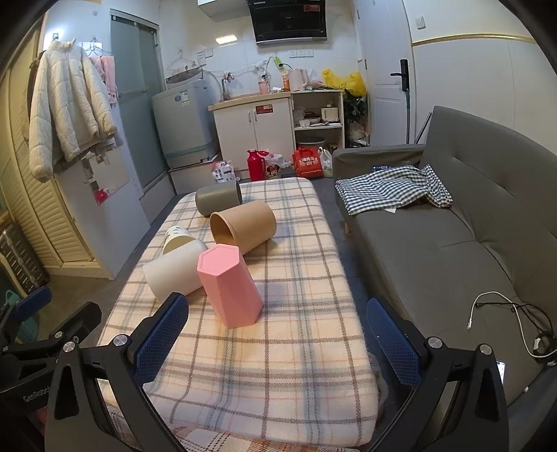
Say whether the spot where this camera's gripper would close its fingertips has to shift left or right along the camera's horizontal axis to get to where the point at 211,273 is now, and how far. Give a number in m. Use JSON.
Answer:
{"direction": "left", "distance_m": 0.070}

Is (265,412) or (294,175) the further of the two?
(294,175)

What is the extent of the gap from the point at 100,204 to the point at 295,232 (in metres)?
1.337

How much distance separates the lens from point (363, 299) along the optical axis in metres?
0.825

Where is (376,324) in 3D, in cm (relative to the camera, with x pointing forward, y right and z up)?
(9.2, 4.9, -4.5)

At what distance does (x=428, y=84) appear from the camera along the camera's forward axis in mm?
814

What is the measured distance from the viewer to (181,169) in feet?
6.333

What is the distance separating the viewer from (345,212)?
0.935 meters

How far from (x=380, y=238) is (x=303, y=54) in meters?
2.156

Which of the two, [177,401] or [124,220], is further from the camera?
[124,220]

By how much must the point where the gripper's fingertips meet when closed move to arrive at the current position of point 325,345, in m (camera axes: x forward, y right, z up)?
(0.093, 0.053, -0.093)

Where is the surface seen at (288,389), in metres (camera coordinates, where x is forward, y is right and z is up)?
(0.184, 0.010, -0.165)

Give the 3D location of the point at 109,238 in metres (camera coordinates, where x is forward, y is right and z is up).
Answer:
(1.090, -1.122, -0.027)

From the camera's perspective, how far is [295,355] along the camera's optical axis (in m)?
0.217

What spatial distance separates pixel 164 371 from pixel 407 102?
5.009ft

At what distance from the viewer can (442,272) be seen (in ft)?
1.628

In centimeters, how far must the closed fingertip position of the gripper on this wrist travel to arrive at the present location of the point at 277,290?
17.7

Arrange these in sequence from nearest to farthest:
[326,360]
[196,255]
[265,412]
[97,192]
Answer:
[265,412], [326,360], [196,255], [97,192]

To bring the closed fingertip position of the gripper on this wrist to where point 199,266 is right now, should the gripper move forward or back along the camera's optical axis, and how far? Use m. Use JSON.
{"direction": "forward", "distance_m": 0.091}

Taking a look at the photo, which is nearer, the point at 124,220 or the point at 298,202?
the point at 298,202

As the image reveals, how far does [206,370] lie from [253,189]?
483mm

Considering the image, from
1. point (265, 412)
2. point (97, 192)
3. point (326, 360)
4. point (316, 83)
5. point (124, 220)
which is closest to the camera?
point (265, 412)

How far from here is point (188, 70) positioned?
5.428ft

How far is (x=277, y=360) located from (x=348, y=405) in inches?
3.82

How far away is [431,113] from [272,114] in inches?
52.87

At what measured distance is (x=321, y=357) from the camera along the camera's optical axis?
21.1 cm

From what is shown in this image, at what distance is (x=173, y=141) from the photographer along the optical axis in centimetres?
174.9
